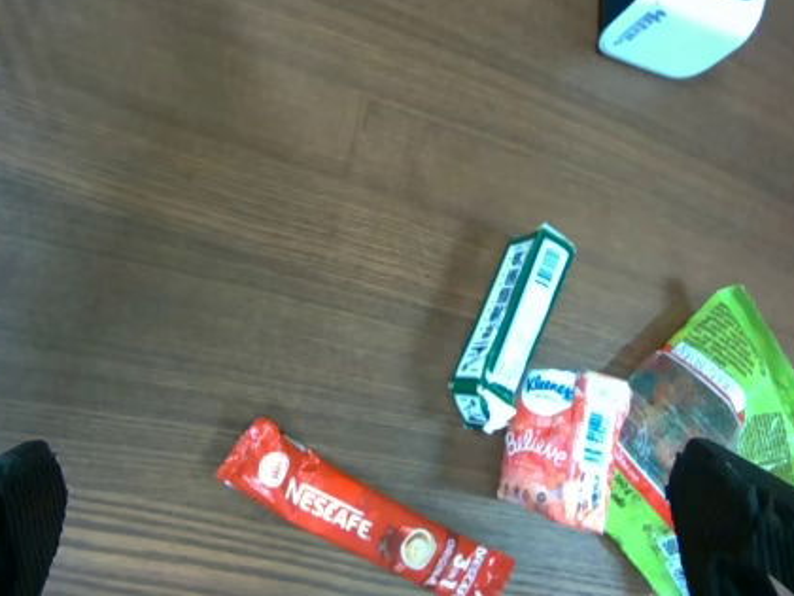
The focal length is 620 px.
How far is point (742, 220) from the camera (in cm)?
43.1
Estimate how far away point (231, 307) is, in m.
0.292
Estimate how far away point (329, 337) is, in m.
0.307
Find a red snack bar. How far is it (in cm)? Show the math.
Location: (278, 472)
Endpoints: (350, 549), (381, 494)
Span in the image = sqrt((381 - 350)^2 + (549 - 494)^2) = 63 px
True span ≈ 2.8 cm
Depth = focal length * true span / span in the image = 620 * 2.8 / 63 = 27.6 cm
